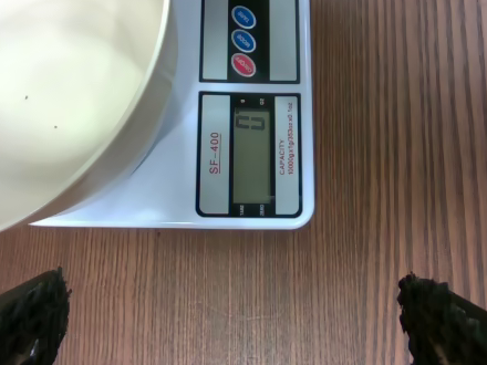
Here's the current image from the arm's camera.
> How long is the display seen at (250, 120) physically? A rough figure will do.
About 5 centimeters
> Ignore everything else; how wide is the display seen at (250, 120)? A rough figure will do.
About 2 centimeters
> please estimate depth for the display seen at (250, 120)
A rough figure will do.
About 20 centimeters
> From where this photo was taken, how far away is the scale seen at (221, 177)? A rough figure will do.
About 19 centimeters
